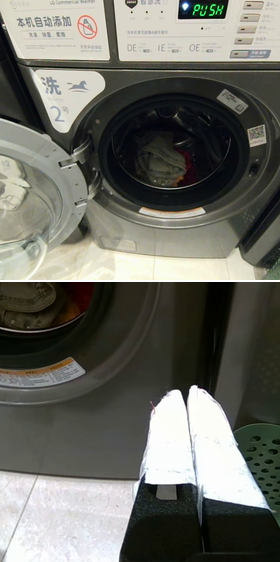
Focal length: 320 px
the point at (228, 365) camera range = 19 in
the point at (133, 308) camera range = 18 in
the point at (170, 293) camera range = 16 in
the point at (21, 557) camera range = 28 in
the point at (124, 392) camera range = 22 in
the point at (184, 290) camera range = 16 in
